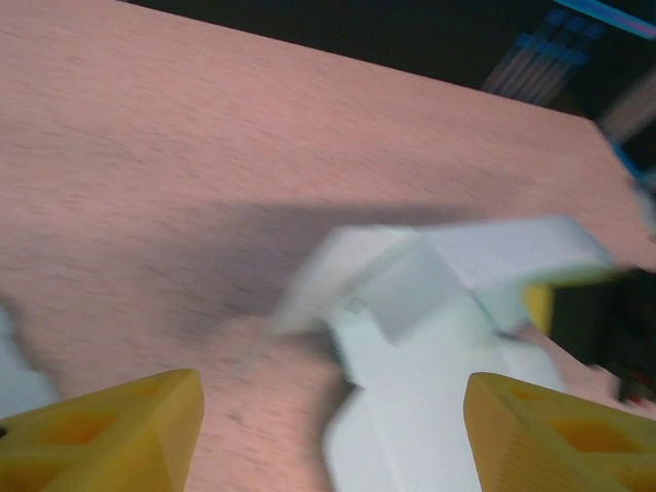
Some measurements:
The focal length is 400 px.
Along the viewing direction, how far away is the worktop near (205, 154), in inches?
about 13.6 in
How far does the camera sit from the paper box near (431, 338), in inches?
about 12.1 in
How far from the camera would you say the point at (200, 144) is, in inches?
about 13.7 in
How far from the camera would you say the point at (101, 383) is, in inches?
about 8.9 in
Which object lies further away from the lens, the point at (363, 171) or the point at (4, 283)?
the point at (363, 171)
Quick one: the point at (114, 406) nearer the lens than the point at (496, 258)?
yes
What's the depth to the point at (153, 254), in inches?
about 11.0 in
